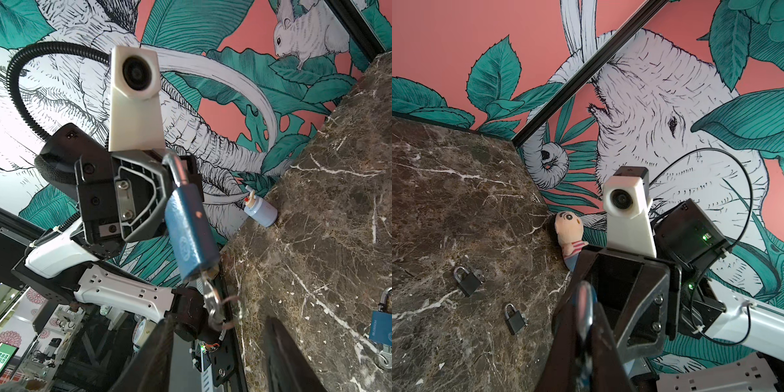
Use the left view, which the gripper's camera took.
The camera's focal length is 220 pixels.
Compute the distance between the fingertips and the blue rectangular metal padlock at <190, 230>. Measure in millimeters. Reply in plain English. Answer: 41 mm in a straight line.
